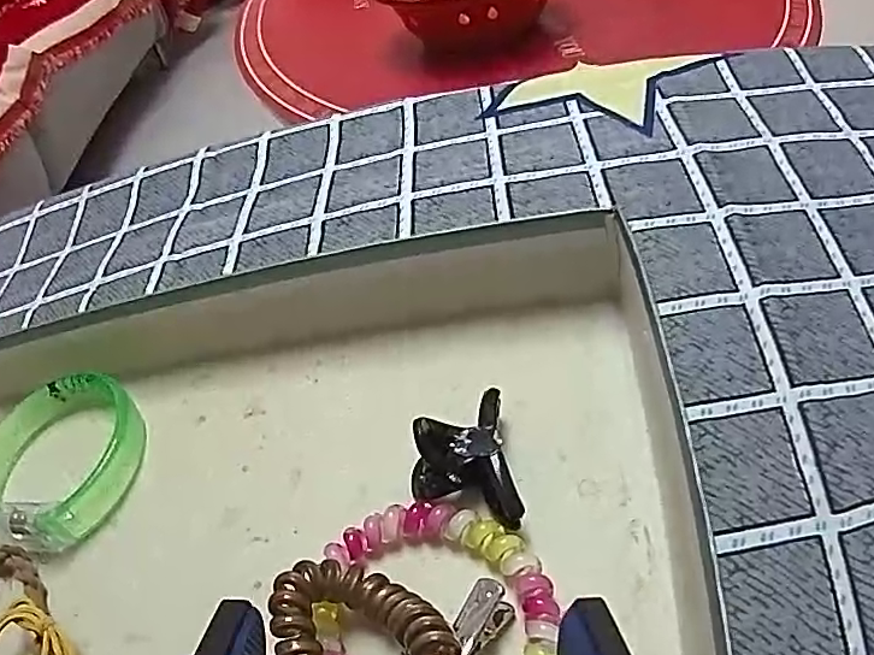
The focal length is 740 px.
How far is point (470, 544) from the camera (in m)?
0.192
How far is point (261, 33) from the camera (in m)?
0.796
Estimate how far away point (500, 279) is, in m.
0.233
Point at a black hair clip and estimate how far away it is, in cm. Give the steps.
Location: (458, 455)
Opposite edges: (412, 477), (504, 458)
Apparent span = √((504 − 412)² + (477 − 458)²) = 94 px
Physical span ≈ 2.5 cm
Distance from the camera = focal length × physical span ÷ apparent span = 740 × 2.5 ÷ 94 = 19.7 cm
